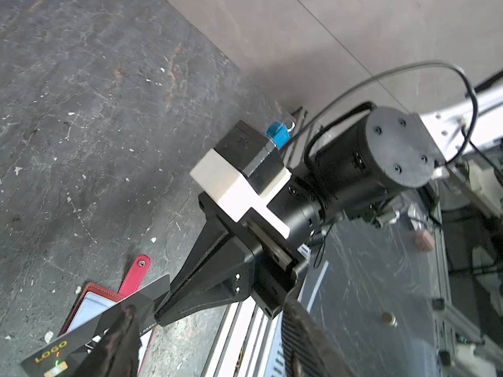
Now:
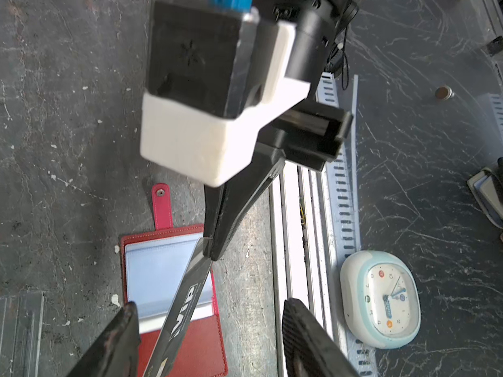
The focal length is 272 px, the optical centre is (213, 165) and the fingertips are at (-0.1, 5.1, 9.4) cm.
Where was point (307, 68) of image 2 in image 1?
[296, 233]
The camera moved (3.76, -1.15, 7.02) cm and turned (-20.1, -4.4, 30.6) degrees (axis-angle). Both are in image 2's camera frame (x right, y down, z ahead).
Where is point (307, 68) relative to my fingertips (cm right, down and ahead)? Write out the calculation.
Same point in image 1: (296, 233)
Lens distortion: small, but non-square pixels can throw off triangulation
Estimated depth ≈ 15.0 cm
Right of the camera ≈ 5.2 cm
Down from the camera ≈ -5.0 cm
Offset = (right, down, depth) - fingertips = (5.2, -5.0, 15.0) - (-0.1, 5.1, 9.4) = (5.3, -10.1, 5.6) cm
Between the fingers? no
